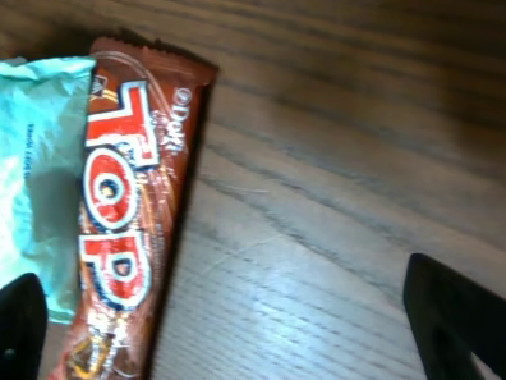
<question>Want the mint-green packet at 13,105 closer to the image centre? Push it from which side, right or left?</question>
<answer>Left</answer>
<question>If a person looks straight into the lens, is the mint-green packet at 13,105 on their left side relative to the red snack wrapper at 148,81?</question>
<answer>No</answer>
